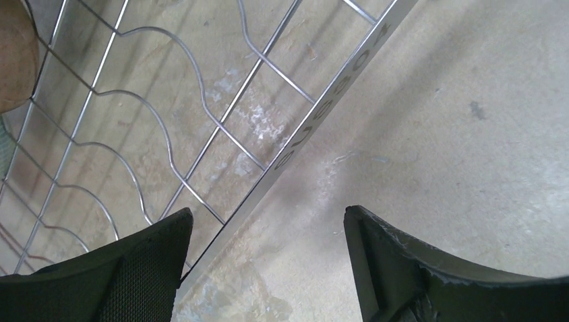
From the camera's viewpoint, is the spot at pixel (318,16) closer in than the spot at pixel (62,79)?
yes
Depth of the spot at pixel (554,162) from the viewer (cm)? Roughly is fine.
14 centimetres
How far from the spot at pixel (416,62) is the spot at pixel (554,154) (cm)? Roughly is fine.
8 centimetres
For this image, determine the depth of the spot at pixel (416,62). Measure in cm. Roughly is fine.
15 centimetres
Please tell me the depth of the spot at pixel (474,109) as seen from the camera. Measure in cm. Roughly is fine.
14 centimetres
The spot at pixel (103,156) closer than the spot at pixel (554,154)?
no
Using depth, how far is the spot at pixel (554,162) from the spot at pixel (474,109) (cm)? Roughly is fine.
4 centimetres
